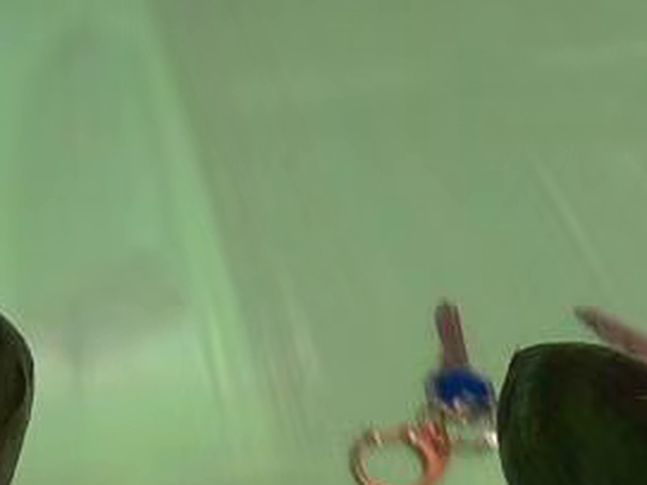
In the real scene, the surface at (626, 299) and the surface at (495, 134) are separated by 91 millimeters, point to point.
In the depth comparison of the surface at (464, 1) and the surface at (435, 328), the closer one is the surface at (435, 328).
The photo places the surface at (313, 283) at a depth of 344 millimeters.
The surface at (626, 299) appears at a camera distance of 349 millimeters.
